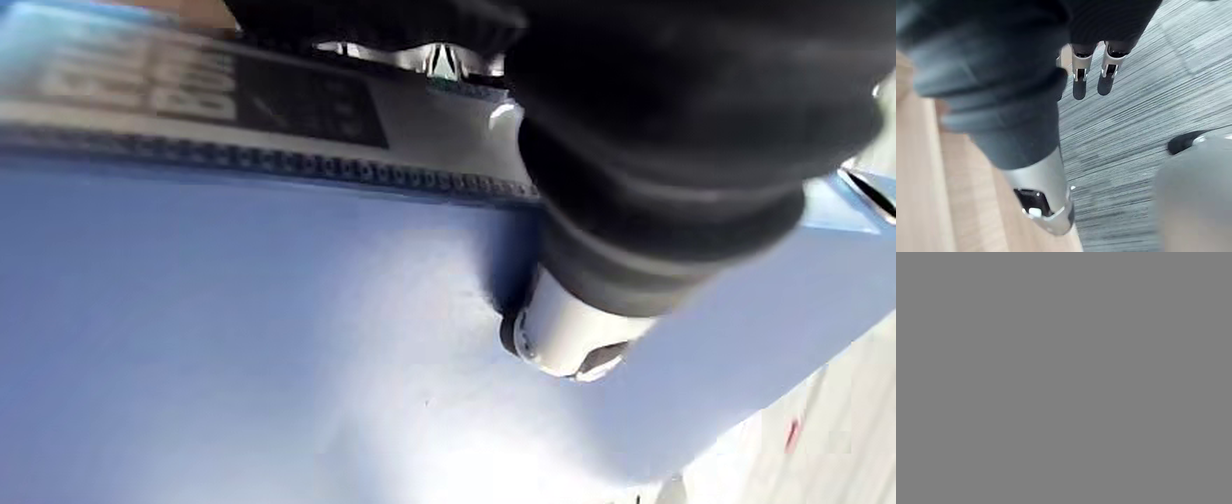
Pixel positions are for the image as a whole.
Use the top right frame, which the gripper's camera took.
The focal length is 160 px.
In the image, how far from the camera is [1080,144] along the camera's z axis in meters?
0.676

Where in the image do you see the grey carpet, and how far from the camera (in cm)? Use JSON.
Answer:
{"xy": [1147, 105], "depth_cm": 55.3}

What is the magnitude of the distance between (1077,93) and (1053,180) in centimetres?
16.7

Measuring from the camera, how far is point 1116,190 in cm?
58.9

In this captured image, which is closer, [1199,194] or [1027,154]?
[1027,154]

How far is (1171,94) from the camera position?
0.519 m

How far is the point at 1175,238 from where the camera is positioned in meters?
0.144

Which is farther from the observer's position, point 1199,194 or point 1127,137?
point 1127,137

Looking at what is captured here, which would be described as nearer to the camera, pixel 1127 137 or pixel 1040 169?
pixel 1040 169

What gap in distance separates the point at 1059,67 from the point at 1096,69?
0.660m

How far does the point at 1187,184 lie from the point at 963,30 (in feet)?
0.697

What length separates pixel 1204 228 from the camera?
12.6cm

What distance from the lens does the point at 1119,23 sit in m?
0.069

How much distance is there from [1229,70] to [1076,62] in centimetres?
56.4

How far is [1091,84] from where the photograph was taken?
66.5 cm

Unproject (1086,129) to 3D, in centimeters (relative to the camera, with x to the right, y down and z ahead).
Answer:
(11.4, -1.1, 66.5)

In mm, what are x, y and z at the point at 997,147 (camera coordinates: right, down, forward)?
(-21, 5, 55)

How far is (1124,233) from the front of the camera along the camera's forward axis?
56.3cm
